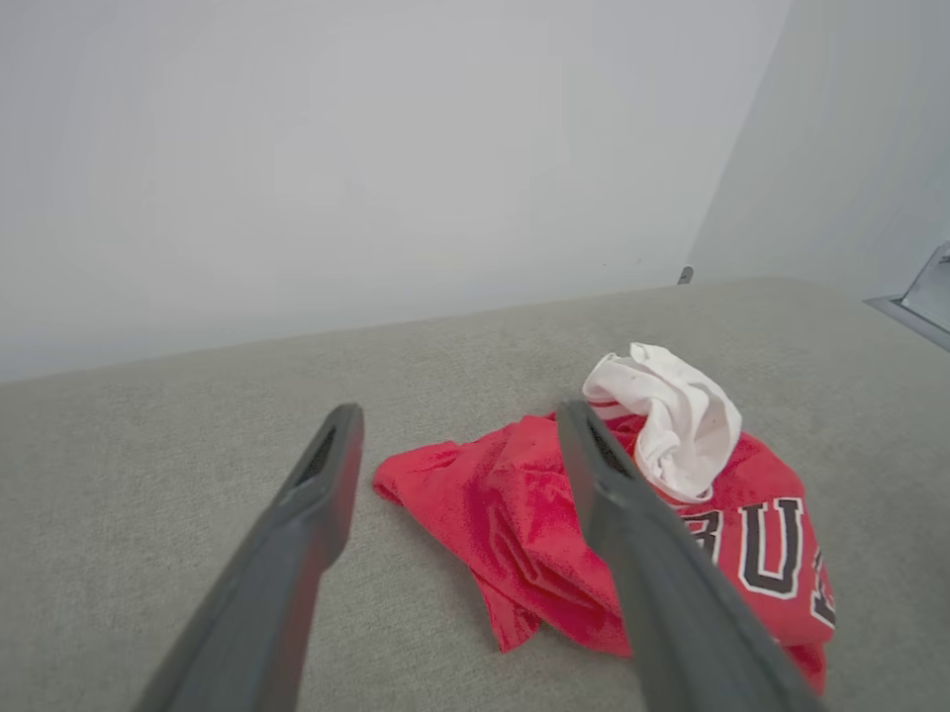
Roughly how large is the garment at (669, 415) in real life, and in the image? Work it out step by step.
True size ≈ 7.9 cm
Endpoints: (626, 357), (716, 477)
Size in pixels = √((716 − 626)² + (477 − 357)²) = 150 px
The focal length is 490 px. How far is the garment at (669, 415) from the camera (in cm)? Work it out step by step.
Distance from the camera = focal length × true size / size in pixels = 490 × 7.9 / 150 = 25.8 cm
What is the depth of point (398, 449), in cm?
32.5
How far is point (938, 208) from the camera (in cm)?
114.9
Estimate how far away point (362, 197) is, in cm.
51.9
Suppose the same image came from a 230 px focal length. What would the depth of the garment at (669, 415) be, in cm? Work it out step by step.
Distance from the camera = focal length × true size / size in pixels = 230 × 7.9 / 150 = 12.1 cm
